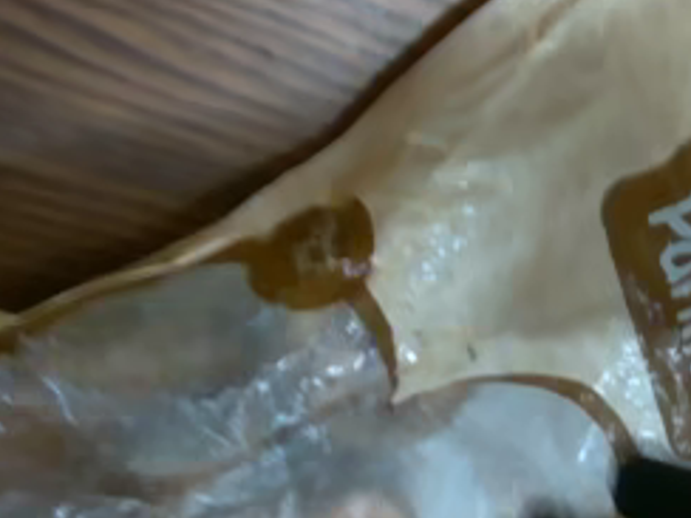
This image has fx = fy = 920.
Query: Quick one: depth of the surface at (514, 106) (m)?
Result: 0.161 meters.
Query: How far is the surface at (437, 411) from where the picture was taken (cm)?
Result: 17.1 centimeters.
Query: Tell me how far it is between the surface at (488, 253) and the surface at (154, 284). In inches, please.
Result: 2.2 inches.
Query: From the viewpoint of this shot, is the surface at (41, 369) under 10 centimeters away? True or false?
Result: False.
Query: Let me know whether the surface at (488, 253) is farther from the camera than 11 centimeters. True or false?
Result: True.
